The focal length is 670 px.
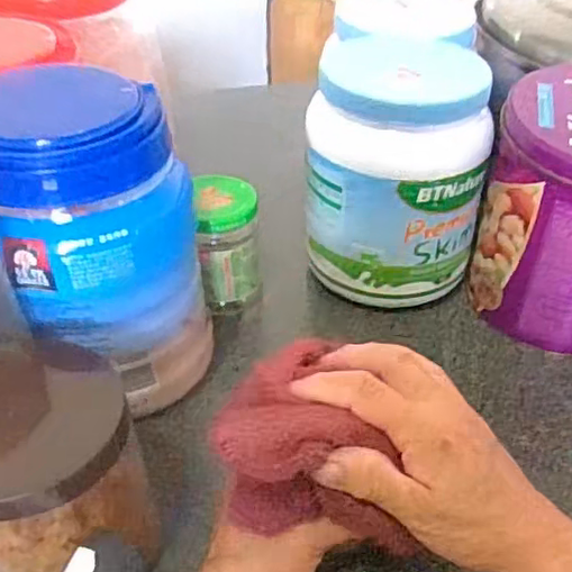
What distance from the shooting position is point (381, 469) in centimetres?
29.0

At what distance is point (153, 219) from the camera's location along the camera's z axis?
1.352 ft

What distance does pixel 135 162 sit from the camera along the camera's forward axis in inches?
15.94

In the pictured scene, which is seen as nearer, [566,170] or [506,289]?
[566,170]

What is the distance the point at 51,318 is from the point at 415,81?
0.29 metres

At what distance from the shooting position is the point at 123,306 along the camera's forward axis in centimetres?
41.0

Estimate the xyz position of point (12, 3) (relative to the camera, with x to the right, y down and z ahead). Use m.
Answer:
(-0.212, -0.215, 0.597)

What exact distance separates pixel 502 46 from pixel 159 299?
0.39 meters

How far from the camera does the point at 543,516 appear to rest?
280mm

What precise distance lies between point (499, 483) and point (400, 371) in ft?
0.25

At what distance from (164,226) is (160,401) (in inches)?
4.72

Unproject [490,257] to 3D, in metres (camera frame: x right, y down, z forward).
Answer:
(0.159, -0.019, 0.517)

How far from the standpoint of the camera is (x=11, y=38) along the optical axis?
50.3cm

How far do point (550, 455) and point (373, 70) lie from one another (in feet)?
0.96

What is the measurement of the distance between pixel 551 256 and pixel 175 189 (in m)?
0.26

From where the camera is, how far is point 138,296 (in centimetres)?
41.5

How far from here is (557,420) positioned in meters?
0.45

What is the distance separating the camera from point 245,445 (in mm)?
292

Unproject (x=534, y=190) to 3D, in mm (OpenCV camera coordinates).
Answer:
(168, -62, 455)
